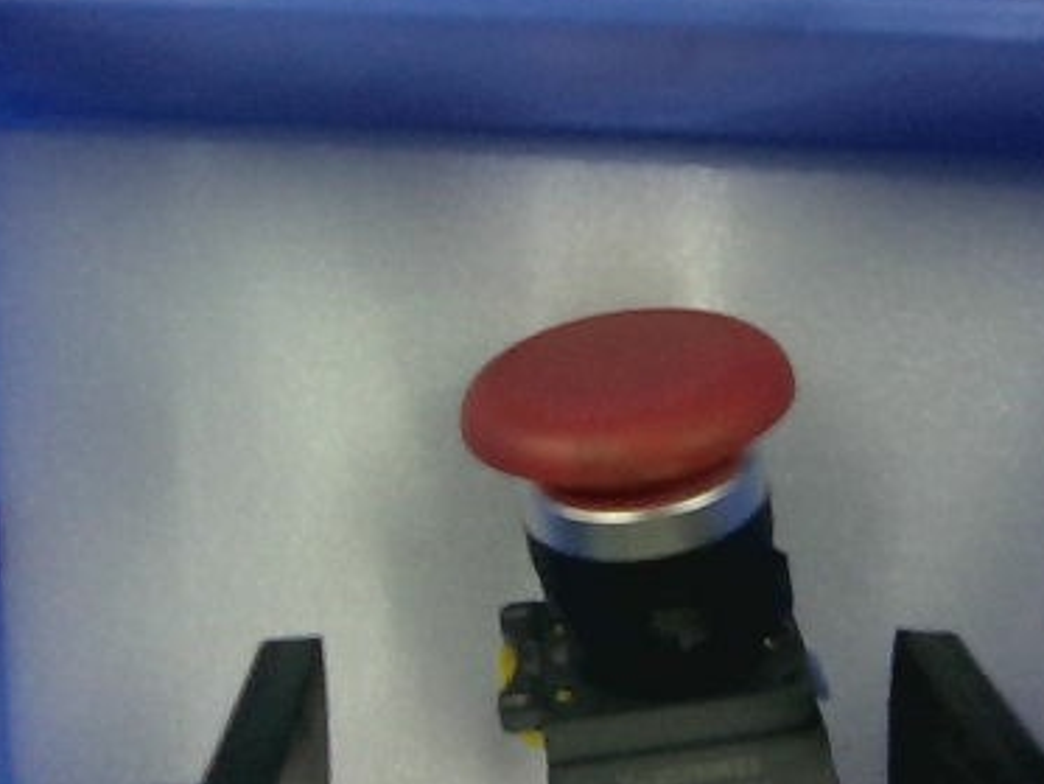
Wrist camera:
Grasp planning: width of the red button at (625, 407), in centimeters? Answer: Probably around 3.8 cm.
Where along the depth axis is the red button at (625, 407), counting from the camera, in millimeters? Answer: 145 mm or so.
